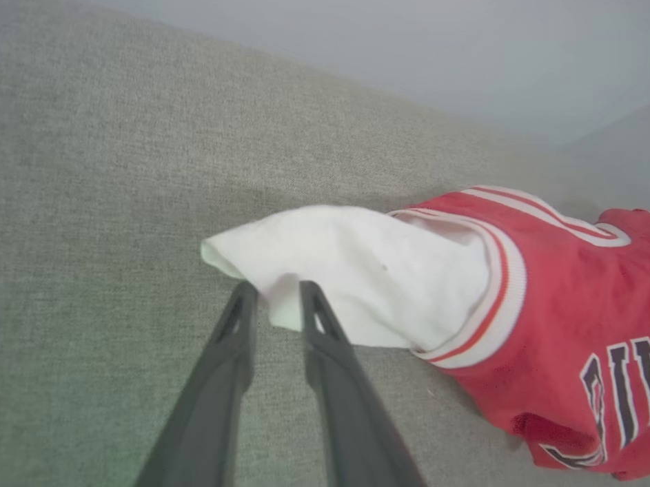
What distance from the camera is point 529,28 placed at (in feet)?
1.12

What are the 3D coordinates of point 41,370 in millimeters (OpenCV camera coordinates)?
(-107, 49, 115)

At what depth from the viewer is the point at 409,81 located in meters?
0.40

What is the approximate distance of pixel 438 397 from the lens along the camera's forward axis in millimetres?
202

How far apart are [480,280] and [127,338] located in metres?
0.14

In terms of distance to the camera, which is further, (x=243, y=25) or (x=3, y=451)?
(x=243, y=25)

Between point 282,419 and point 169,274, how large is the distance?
0.08m

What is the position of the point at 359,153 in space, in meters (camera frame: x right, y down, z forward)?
(0.023, -0.062, 0.238)

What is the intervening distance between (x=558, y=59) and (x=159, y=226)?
440mm

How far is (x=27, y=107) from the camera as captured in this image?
0.455ft

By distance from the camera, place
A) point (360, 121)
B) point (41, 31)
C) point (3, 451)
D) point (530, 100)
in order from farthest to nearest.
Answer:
point (530, 100) → point (360, 121) → point (41, 31) → point (3, 451)

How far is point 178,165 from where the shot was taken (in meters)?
0.17

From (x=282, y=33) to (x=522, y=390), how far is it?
1.149 feet

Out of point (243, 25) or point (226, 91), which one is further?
point (243, 25)

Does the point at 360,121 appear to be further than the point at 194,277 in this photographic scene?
Yes

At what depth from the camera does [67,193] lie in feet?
0.45

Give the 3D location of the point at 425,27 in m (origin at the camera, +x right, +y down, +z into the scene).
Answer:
(0.098, -0.211, 0.335)

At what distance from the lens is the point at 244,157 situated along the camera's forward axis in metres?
0.19

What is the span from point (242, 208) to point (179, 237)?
0.121 ft

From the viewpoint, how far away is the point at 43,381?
0.11 meters

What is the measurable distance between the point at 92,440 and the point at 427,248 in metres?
0.14

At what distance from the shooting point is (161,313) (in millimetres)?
141

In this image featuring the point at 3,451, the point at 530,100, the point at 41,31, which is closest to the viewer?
the point at 3,451
